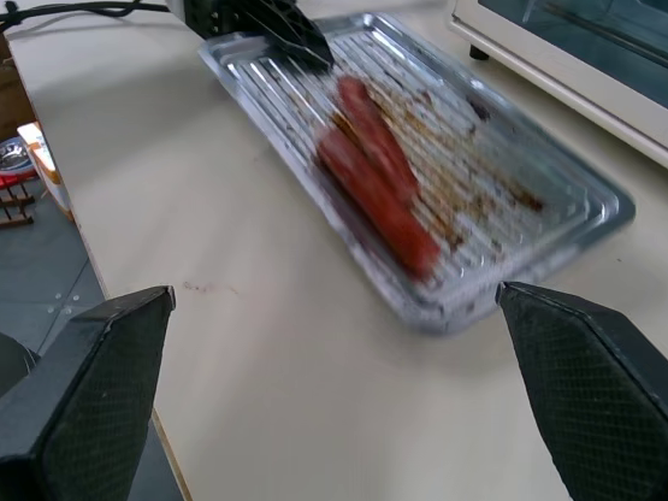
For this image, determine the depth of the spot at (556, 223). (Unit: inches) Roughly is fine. 10 in
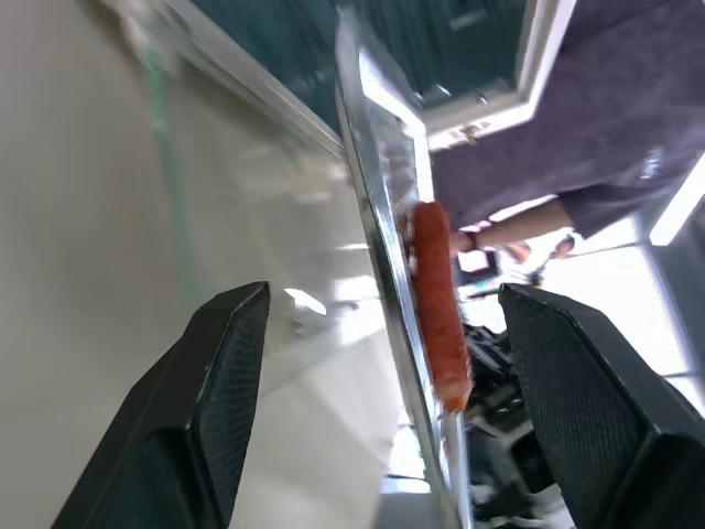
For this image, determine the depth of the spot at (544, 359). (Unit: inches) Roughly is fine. 3 in
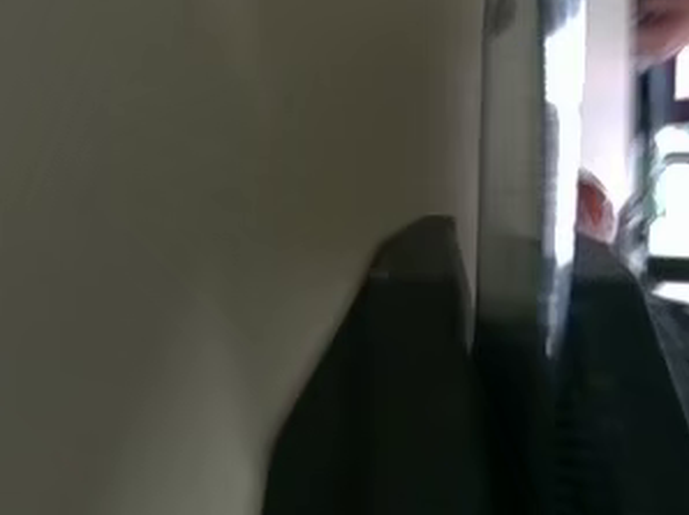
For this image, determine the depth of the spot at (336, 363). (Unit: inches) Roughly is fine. 3 in
